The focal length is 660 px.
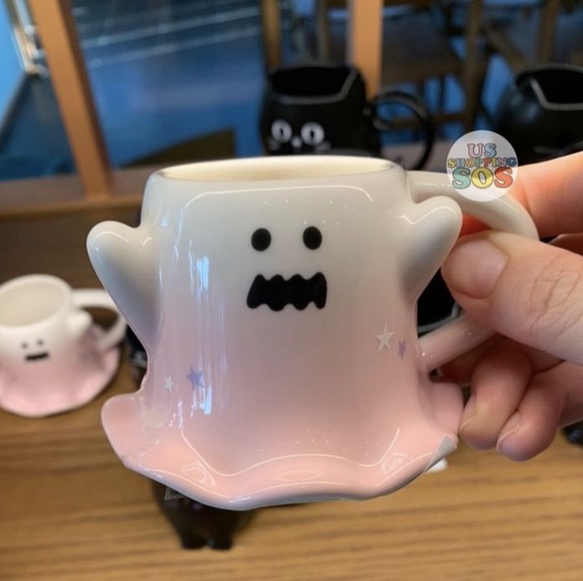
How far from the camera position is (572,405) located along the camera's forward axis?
1.24ft

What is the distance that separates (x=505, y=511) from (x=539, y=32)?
38 centimetres

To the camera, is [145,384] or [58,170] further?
[58,170]

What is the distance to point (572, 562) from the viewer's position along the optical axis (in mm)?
419

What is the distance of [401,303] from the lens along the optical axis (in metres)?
0.26

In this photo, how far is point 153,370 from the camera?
277 mm

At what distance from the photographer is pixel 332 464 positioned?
0.24 meters

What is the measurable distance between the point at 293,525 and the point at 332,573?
42 millimetres

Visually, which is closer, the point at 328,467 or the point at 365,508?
the point at 328,467

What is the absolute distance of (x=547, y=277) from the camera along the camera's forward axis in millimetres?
279

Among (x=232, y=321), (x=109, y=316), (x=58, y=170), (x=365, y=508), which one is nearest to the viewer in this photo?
(x=232, y=321)

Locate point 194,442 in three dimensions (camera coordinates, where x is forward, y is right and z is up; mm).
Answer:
(257, -38, -58)

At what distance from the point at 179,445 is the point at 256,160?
119 mm

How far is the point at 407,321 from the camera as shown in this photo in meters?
0.26

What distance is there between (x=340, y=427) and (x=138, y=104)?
70 cm

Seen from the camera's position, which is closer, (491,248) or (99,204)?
(491,248)

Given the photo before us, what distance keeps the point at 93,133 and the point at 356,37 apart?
0.82ft

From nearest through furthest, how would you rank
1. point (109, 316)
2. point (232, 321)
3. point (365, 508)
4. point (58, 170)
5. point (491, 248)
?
point (232, 321) < point (491, 248) < point (365, 508) < point (109, 316) < point (58, 170)

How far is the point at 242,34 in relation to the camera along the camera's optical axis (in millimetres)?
772

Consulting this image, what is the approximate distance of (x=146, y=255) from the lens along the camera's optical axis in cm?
25

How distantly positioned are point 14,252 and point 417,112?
0.37 m

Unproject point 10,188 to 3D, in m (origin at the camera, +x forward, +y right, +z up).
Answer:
(0.65, -0.27, 0.10)

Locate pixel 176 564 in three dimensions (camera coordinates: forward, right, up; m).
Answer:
(0.43, -0.07, -0.18)
